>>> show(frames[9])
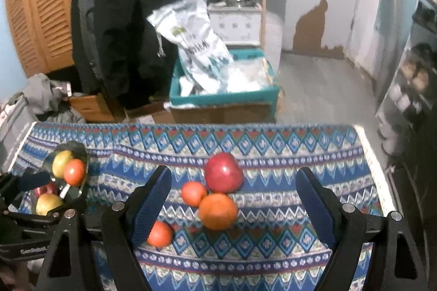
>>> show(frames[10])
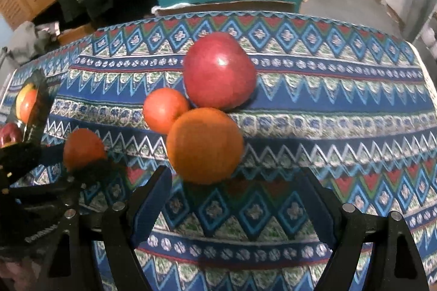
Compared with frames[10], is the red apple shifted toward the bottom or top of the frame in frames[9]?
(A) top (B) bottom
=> (B) bottom
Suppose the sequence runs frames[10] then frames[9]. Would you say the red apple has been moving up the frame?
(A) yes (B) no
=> (B) no
